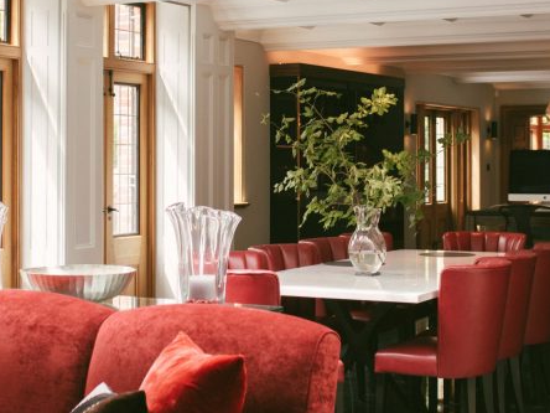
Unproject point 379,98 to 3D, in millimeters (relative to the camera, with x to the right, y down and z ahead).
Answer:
(598, -616, 6326)

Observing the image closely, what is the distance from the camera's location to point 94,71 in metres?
8.39

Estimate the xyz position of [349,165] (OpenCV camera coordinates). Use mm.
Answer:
(422, -231, 6253)

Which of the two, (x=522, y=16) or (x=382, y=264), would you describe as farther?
(x=522, y=16)

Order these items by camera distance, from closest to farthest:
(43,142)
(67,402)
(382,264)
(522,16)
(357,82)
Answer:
(67,402)
(382,264)
(43,142)
(522,16)
(357,82)

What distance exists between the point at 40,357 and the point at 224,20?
21.0 ft

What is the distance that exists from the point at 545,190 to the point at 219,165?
8.52 meters

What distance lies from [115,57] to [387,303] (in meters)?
3.90

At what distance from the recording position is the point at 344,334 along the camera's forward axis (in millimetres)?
6451

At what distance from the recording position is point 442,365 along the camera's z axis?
5.52m

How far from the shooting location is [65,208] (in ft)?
26.4

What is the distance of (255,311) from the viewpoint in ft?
12.0

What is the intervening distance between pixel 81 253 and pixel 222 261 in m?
4.39

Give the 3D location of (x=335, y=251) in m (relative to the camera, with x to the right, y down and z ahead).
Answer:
(0.42, 0.31, 7.73)

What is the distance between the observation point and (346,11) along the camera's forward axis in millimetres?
9021

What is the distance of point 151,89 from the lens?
9.42 m

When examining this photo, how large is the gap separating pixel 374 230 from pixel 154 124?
3.57 m

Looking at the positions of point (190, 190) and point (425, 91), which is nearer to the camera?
point (190, 190)

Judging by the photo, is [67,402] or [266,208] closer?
[67,402]

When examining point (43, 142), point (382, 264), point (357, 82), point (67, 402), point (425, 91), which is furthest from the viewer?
point (425, 91)

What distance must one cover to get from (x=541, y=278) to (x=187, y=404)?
3722 millimetres

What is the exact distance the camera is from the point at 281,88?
1091cm

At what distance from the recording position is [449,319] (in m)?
5.46
